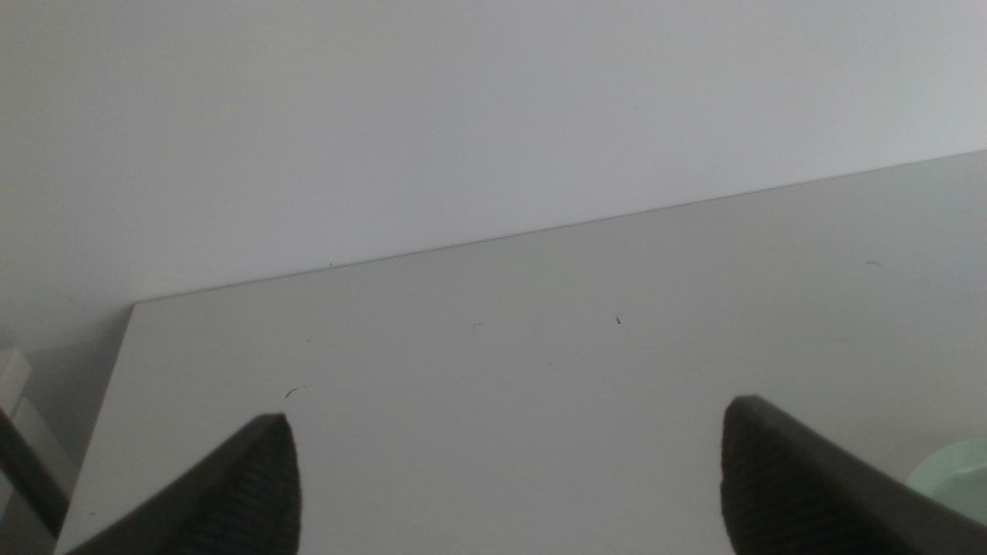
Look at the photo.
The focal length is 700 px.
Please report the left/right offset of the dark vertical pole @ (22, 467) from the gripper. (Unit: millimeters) 297 mm left
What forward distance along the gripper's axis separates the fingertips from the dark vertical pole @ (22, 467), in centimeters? About 26.4 cm
